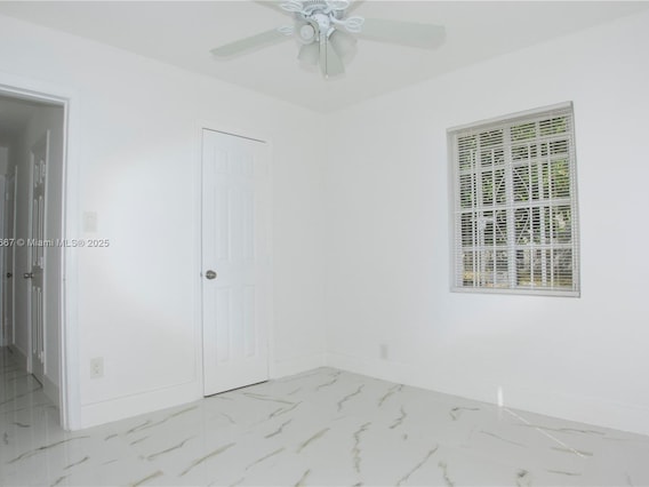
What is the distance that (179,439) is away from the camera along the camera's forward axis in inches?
100

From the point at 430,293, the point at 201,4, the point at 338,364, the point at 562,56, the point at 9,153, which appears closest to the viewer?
the point at 201,4

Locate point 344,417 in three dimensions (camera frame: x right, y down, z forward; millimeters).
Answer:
(134, 1160, 2864)

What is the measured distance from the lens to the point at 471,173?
3.33 metres

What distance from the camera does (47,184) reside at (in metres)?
3.32

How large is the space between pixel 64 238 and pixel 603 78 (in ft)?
11.6

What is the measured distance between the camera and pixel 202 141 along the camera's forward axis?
3.41 metres

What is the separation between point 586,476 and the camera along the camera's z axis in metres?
2.06

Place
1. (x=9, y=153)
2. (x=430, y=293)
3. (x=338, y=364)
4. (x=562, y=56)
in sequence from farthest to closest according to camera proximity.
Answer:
(x=9, y=153)
(x=338, y=364)
(x=430, y=293)
(x=562, y=56)

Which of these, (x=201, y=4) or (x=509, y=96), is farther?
(x=509, y=96)

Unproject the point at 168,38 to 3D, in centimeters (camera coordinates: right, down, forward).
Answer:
(-101, -133, 281)

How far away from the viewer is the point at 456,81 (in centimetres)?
335

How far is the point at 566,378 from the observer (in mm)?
2790

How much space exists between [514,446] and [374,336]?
1.61 meters

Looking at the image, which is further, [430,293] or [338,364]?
[338,364]

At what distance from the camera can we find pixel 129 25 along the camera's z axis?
2651 mm

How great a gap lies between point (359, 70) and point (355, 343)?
7.78 ft

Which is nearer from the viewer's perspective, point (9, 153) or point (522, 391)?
point (522, 391)

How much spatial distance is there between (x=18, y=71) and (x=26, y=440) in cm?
218

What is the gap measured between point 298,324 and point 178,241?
1.41 metres

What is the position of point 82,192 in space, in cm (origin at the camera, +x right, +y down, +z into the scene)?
(-157, -33, 282)

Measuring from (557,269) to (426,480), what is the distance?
5.54ft

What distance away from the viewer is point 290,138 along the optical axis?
408cm
